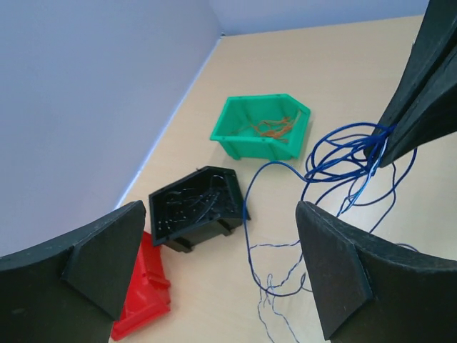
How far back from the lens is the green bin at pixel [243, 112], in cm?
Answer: Approx. 63.5 cm.
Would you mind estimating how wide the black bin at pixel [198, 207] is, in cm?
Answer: Approx. 12.5 cm.
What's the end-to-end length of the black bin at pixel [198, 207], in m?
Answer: Approx. 0.181 m.
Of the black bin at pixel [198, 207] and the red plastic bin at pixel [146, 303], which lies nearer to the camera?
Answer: The red plastic bin.
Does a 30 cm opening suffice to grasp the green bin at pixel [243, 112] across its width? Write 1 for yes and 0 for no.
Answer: 1
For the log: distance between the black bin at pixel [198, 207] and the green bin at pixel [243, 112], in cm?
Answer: Approx. 23.9 cm.
